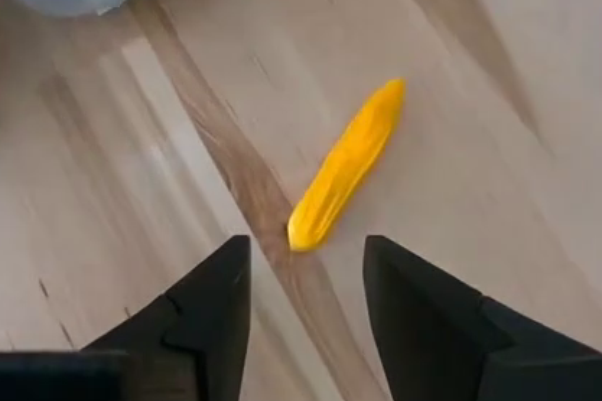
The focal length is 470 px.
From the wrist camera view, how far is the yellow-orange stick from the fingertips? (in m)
0.045

